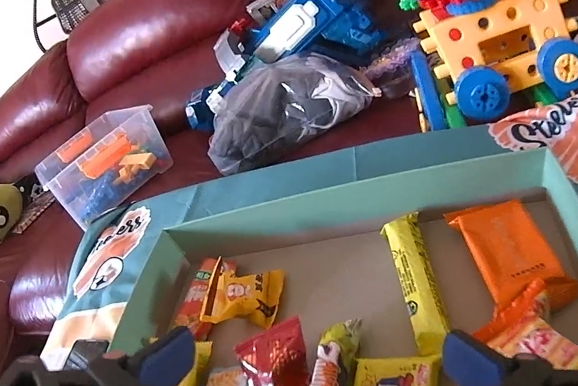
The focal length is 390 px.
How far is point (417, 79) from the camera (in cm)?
50.0
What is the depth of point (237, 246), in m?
0.392
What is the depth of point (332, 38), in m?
0.655
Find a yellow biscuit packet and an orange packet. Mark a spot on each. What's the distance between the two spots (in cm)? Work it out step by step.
Yellow biscuit packet: at (420, 293), depth ≈ 26.5 cm
Orange packet: at (511, 252), depth ≈ 25.9 cm
Offset across the image ≈ 7.4 cm
Depth offset = 26.5 − 25.9 = 0.6 cm
Total distance = √(offset across the image² + depth offset²) = √(7.4² + 0.6²) = 7.4 cm
